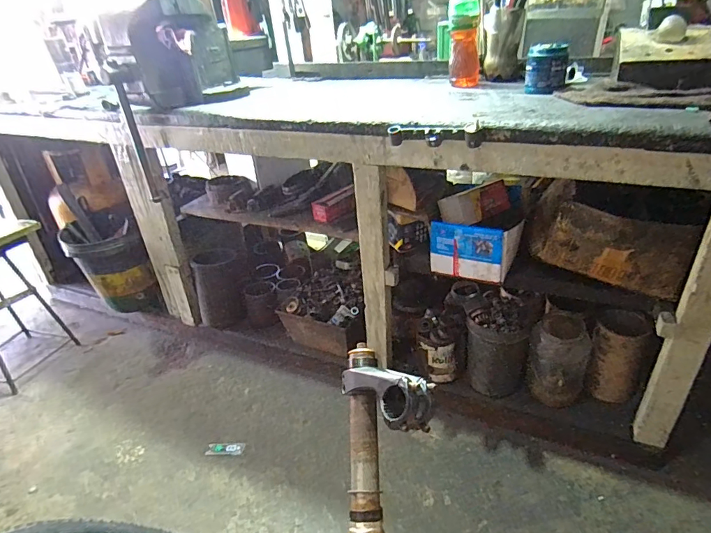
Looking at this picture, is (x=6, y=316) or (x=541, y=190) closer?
(x=541, y=190)

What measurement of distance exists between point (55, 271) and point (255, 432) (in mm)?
1287

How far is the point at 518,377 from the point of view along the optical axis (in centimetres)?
113.3

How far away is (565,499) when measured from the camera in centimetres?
98.6

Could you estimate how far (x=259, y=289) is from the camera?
5.119 ft

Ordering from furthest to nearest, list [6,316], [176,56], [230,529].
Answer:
[6,316] > [176,56] > [230,529]

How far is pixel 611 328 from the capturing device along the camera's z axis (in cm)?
102.3

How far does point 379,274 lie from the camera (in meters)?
1.122

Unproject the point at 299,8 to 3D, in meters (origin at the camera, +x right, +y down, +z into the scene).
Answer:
(-0.180, -0.862, 1.456)

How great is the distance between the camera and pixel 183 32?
1131mm

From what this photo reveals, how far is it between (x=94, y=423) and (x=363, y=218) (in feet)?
3.396

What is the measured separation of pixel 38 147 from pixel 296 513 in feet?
5.385

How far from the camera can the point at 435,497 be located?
1.035 metres

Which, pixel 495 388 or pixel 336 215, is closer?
pixel 495 388

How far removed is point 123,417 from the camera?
136.2cm

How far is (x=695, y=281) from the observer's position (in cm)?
78.4

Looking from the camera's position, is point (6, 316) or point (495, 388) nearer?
point (495, 388)

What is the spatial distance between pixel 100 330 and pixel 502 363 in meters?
1.547

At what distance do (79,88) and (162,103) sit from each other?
636mm

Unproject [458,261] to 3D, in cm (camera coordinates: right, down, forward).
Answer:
(26.0, -1.0, 104.7)

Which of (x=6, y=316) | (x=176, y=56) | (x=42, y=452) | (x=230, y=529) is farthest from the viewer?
(x=6, y=316)

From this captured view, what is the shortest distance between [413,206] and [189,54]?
2.331 feet

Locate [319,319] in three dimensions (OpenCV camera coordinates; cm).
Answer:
(-10.7, 16.4, 133.0)
